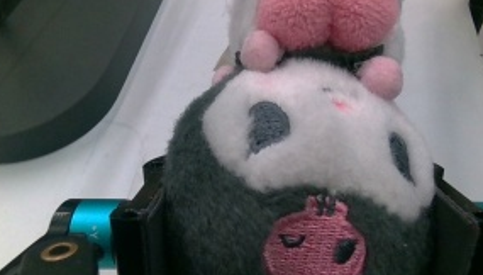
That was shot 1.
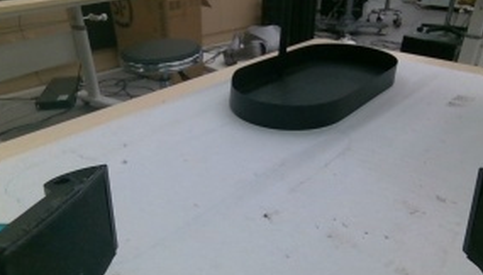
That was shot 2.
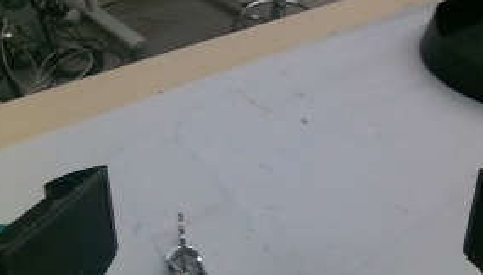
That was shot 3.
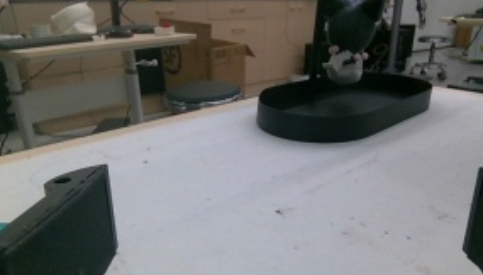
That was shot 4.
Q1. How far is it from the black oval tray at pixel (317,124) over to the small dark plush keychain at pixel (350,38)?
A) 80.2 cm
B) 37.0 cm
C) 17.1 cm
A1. C

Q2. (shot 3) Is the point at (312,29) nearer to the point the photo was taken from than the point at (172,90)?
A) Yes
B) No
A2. B

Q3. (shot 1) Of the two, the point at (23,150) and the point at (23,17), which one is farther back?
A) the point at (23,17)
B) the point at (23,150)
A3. A

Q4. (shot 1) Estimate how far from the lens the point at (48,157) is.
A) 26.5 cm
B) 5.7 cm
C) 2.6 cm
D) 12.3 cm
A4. A

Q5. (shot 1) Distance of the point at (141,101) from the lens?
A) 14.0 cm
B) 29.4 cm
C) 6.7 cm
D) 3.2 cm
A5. B

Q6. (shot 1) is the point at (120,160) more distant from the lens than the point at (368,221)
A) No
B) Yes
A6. B

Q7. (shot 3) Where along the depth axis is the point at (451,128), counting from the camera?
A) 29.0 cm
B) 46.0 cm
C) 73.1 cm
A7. A

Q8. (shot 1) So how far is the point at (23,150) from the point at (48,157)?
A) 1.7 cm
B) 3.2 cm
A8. A

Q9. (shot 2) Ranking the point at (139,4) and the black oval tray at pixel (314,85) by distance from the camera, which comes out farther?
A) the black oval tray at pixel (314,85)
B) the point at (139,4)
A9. B

